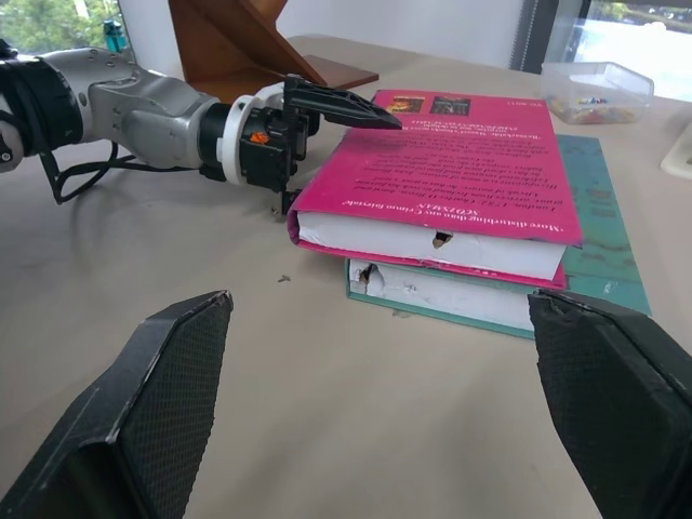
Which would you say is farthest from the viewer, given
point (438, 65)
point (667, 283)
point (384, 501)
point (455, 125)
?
point (438, 65)

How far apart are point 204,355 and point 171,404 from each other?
0.65 inches

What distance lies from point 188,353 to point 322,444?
13.3cm

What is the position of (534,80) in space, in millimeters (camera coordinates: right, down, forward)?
(272, -254, 596)

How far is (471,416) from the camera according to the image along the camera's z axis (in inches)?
7.88

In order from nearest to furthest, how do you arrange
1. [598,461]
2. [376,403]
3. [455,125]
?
1. [598,461]
2. [376,403]
3. [455,125]

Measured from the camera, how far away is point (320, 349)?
23.6 cm

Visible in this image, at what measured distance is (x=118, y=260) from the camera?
304 millimetres

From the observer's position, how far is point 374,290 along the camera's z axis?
0.865 ft

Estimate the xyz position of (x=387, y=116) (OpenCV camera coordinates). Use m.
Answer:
(0.031, -0.096, 0.283)

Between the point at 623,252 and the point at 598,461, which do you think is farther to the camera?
the point at 623,252

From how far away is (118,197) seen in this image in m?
0.38

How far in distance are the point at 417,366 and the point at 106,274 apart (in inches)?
8.61

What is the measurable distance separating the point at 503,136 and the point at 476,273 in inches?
5.28

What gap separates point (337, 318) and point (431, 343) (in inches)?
2.22

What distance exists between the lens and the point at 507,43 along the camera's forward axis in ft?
2.55

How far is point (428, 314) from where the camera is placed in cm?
25.4

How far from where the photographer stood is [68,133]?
289 mm

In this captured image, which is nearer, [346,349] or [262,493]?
[262,493]

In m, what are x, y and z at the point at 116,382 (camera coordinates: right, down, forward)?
(-0.034, 0.018, 0.063)

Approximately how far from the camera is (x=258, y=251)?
0.31 meters

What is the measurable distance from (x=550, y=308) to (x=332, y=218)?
0.536 ft

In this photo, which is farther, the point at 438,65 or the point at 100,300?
the point at 438,65
